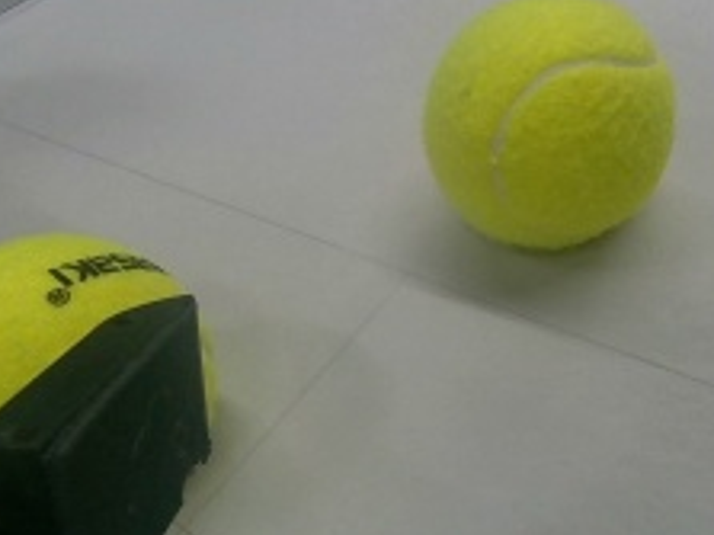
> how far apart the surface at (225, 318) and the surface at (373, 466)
74 millimetres
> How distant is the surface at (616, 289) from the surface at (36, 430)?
155 millimetres
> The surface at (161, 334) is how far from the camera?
86 millimetres
